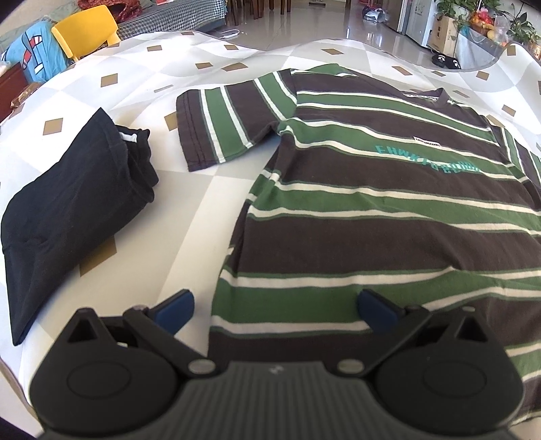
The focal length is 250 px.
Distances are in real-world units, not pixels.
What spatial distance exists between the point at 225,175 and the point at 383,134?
0.18m

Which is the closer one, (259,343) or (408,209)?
(259,343)

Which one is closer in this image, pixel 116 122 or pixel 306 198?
pixel 306 198

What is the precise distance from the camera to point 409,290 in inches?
6.00

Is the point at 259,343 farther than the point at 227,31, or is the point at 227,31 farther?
the point at 227,31

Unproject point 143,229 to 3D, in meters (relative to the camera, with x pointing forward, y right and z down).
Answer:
(0.191, -0.111, -0.004)

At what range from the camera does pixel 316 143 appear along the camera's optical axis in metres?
0.23

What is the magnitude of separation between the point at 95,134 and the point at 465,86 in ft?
2.91

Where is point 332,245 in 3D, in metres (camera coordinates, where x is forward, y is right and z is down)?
(0.173, 0.039, 0.009)

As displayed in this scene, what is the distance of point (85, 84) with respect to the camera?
1.264ft

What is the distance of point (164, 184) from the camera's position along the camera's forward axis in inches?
8.56

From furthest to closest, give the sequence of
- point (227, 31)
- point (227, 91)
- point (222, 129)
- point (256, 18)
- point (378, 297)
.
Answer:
point (256, 18) > point (227, 31) > point (227, 91) > point (222, 129) > point (378, 297)

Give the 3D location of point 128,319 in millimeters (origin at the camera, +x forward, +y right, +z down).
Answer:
(80, -56, 33)

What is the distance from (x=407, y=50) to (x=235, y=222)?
7.939ft

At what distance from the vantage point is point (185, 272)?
170 millimetres

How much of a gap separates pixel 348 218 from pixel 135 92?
548mm

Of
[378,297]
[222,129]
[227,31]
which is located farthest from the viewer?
[227,31]

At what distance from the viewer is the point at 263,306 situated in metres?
0.15

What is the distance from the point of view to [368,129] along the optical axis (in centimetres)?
24.8

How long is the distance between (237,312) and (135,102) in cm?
47.7

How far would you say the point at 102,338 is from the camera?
6.5cm

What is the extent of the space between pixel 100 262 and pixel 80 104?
0.45 m

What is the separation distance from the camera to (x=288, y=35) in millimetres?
1459
